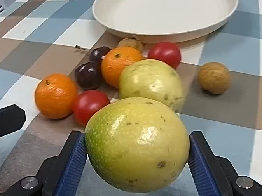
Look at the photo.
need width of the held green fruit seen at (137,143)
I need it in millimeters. 49
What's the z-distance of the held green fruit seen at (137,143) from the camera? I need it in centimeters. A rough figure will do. 10
